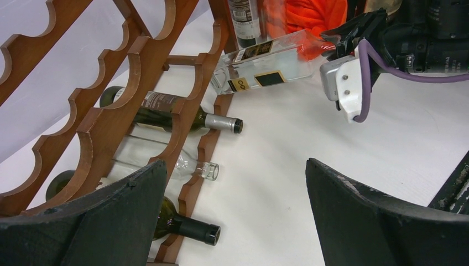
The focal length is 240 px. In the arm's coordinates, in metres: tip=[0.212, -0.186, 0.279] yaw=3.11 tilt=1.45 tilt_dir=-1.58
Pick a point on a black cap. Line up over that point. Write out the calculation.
Black cap: pixel (238, 124)
Where the gripper would land: (273, 235)
Error right in the image ≈ -0.045 m
Error up in the image ≈ 0.187 m
Image right, in the arm's axes = (cos(yaw), sin(yaw)) = (cos(3.11), sin(3.11)) = (-1.000, 0.032)
Image up, in the arm's axes = (-sin(yaw), cos(yaw)) = (-0.032, -1.000)
Move = error right × image right + error up × image up = -0.045 × (-1.000, 0.032) + 0.187 × (-0.032, -1.000) = (0.039, -0.188) m
Target = tip + move = (0.212, -0.186) + (0.039, -0.188) = (0.251, -0.374) m
Distance to move = √(0.039² + (-0.188)²) = 0.192 m
Lined up before moving (within 0.02 m)? 0.192 ≥ 0.02, so no
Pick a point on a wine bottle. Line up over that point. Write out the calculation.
Wine bottle: pixel (154, 117)
Where the gripper would land: (273, 235)
Error right in the image ≈ -0.202 m
Error up in the image ≈ 0.206 m
Image right, in the arm's axes = (cos(yaw), sin(yaw)) = (cos(3.11), sin(3.11)) = (-1.000, 0.032)
Image up, in the arm's axes = (-sin(yaw), cos(yaw)) = (-0.032, -1.000)
Move = error right × image right + error up × image up = -0.202 × (-1.000, 0.032) + 0.206 × (-0.032, -1.000) = (0.195, -0.212) m
Target = tip + move = (0.212, -0.186) + (0.195, -0.212) = (0.407, -0.398) m
Distance to move = √(0.195² + (-0.212)²) = 0.288 m
Lined up before moving (within 0.02 m)? 0.288 ≥ 0.02, so no
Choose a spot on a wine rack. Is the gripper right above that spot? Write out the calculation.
Wine rack: pixel (100, 124)
Where the gripper would land: (273, 235)
Error right in the image ≈ -0.130 m
Error up in the image ≈ 0.060 m
Image right, in the arm's axes = (cos(yaw), sin(yaw)) = (cos(3.11), sin(3.11)) = (-1.000, 0.032)
Image up, in the arm's axes = (-sin(yaw), cos(yaw)) = (-0.032, -1.000)
Move = error right × image right + error up × image up = -0.130 × (-1.000, 0.032) + 0.060 × (-0.032, -1.000) = (0.128, -0.064) m
Target = tip + move = (0.212, -0.186) + (0.128, -0.064) = (0.340, -0.250) m
Distance to move = √(0.128² + (-0.064)²) = 0.143 m
Lined up (within 0.02 m)? 0.143 ≥ 0.02, so no
